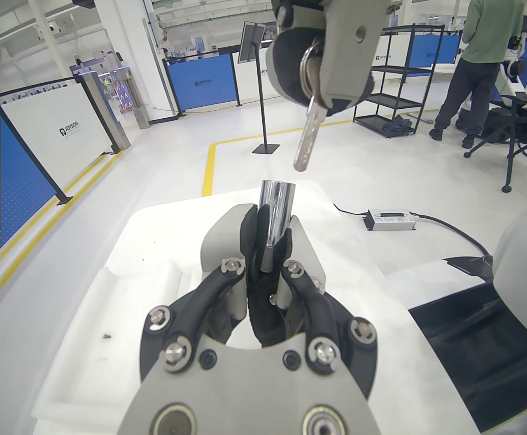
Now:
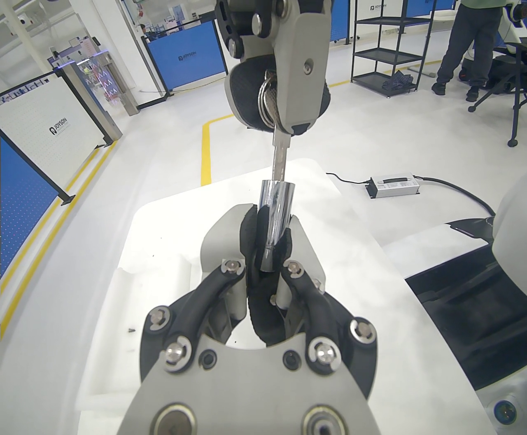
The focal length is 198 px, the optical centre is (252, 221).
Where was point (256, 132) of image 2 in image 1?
[260, 157]
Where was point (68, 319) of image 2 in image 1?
[41, 322]
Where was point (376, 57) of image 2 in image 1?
[379, 101]
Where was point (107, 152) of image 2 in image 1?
[113, 159]
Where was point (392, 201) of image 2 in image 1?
[389, 235]
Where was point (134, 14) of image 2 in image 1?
[158, 38]
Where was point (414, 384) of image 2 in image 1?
[415, 422]
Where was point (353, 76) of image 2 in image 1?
[355, 117]
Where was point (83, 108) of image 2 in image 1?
[96, 116]
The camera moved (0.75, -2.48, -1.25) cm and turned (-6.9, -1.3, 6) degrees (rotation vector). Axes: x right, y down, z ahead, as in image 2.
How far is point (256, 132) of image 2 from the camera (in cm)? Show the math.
Match in image 1: (260, 157)
Lens distortion: small
Corrected for the turn = (260, 157) rotated by (6.9, 1.3, -6) degrees = (257, 129)
Parallax in y = 129 - 132 = -3 px, too small to triangulate
Depth by eye ≈ 225.0 cm
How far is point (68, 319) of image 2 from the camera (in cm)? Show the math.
Match in image 1: (41, 322)
Lens distortion: too large to triangulate
Depth by eye ≈ 114.4 cm
